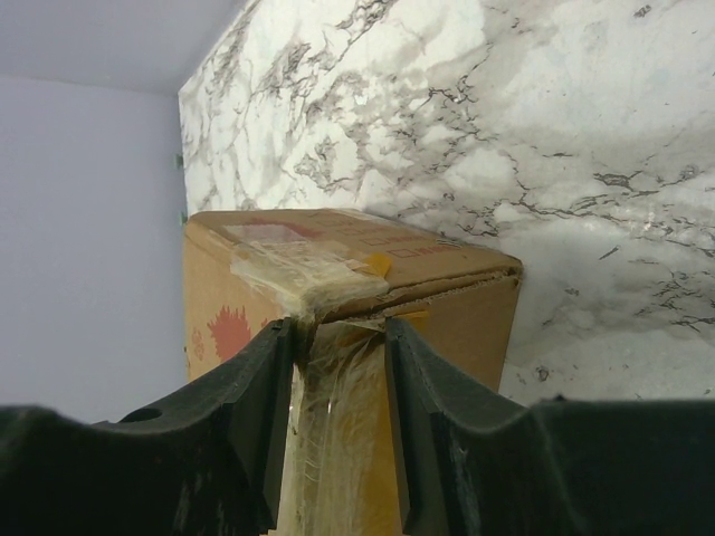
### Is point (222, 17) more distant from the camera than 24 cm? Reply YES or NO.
YES

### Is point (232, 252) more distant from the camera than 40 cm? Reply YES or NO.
NO

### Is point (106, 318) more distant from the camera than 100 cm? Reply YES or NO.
NO

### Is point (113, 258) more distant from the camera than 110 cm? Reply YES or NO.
NO

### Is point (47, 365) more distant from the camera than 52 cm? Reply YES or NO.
YES

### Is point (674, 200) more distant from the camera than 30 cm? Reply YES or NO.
NO

